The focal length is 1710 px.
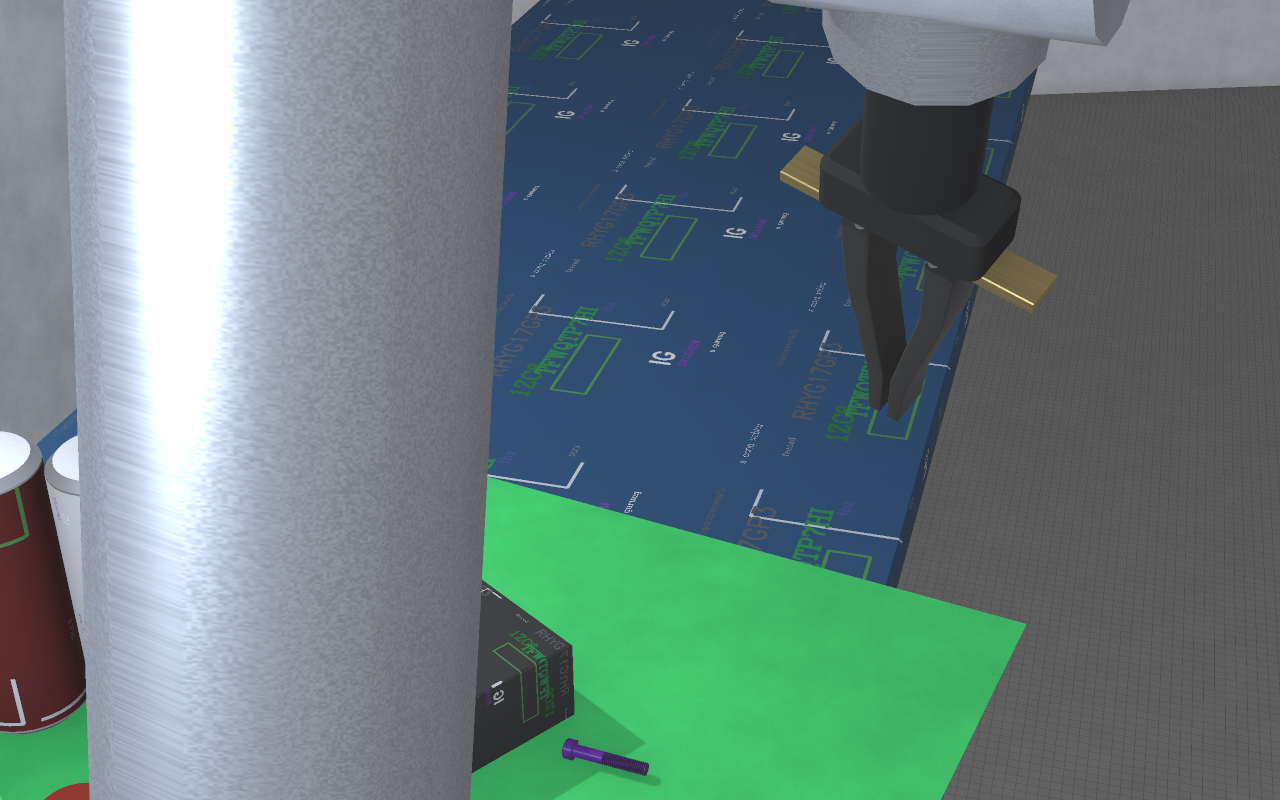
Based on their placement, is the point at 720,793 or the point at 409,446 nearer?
the point at 409,446

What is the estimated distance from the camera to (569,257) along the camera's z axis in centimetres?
120.9

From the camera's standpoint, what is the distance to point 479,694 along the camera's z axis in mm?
734

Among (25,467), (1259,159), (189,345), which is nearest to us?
(189,345)

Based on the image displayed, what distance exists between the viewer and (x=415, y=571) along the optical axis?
1.035 feet

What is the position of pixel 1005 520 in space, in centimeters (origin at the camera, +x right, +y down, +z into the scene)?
(54.7, 18.0, 255.1)

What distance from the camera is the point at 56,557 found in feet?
2.462

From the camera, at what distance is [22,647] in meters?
0.749

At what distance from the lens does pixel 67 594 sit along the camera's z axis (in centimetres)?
76.4

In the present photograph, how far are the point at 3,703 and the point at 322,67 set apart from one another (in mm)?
572

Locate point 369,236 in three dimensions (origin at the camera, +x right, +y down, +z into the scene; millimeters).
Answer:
(-45, -27, 286)

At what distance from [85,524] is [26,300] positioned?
102.5 cm

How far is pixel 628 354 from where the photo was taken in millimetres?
1084

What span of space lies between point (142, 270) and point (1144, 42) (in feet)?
13.423

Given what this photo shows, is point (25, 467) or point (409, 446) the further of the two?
point (25, 467)

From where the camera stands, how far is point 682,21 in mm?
1672

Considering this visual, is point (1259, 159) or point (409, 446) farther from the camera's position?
point (1259, 159)

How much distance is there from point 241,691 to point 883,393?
0.494 meters

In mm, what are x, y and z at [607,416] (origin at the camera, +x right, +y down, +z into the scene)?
(-19, 10, 1018)

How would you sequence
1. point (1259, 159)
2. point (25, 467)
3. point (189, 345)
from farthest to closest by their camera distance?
1. point (1259, 159)
2. point (25, 467)
3. point (189, 345)

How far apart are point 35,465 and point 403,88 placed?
19.85 inches

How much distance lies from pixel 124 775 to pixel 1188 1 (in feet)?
13.432

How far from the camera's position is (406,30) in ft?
0.911
